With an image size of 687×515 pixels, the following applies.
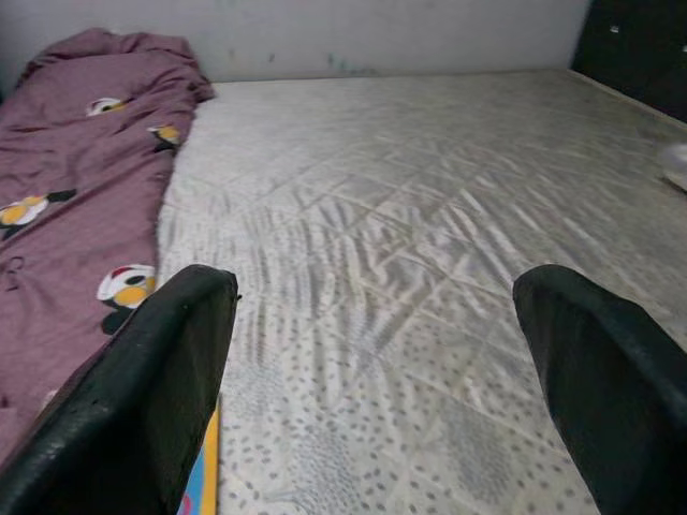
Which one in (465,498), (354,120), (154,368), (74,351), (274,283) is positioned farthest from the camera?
(354,120)

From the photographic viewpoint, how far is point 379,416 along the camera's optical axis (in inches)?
18.21

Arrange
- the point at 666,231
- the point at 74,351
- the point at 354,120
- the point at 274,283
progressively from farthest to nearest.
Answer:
the point at 354,120 → the point at 666,231 → the point at 274,283 → the point at 74,351

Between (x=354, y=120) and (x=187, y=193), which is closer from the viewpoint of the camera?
(x=187, y=193)

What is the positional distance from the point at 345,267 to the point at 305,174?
293 mm

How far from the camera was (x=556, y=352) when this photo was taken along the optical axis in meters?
0.088

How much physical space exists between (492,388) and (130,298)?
1.518ft

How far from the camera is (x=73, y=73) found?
1.089 metres

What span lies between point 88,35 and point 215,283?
1.385 meters

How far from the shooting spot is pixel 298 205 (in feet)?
2.558

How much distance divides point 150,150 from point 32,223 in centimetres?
26.9

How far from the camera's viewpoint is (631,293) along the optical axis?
60.9 centimetres

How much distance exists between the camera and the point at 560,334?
86 millimetres

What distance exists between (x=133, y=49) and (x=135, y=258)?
0.820 metres

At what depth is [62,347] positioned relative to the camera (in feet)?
1.649

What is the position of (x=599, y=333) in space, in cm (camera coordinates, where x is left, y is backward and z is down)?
(-4.3, -7.4, 1.3)

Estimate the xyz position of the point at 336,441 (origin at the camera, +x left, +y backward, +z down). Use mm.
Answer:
(6, -442, 188)

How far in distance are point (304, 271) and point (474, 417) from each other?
0.998 ft

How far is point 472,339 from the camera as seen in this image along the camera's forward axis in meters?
0.543

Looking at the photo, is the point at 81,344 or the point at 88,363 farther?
the point at 81,344

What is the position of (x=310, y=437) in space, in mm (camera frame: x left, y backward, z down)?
(32, -445, 185)

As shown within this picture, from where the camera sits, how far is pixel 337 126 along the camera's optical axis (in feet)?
3.490

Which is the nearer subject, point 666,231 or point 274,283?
point 274,283
